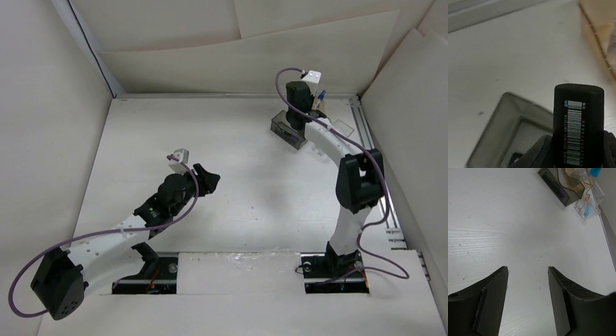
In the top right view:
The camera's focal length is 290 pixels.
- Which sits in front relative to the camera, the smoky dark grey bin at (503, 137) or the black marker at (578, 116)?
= black marker
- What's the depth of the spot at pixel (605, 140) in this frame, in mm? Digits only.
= 126
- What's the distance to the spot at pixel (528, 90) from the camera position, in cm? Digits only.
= 35
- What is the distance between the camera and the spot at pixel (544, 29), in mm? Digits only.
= 378
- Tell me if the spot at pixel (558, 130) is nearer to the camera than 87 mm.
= no
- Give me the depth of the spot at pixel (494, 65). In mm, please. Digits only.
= 370
